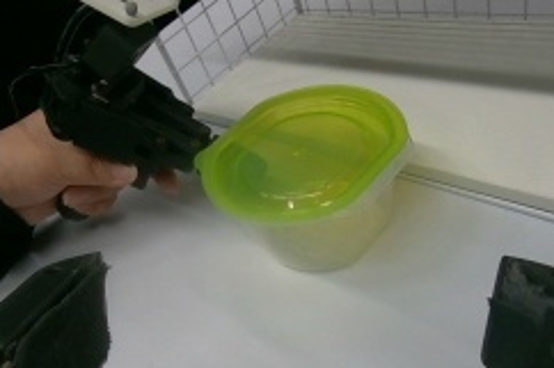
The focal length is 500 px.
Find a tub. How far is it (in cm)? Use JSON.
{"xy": [312, 158], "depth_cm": 25.2}
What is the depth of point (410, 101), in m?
0.326
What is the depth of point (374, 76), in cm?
36.0
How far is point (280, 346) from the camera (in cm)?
25.7
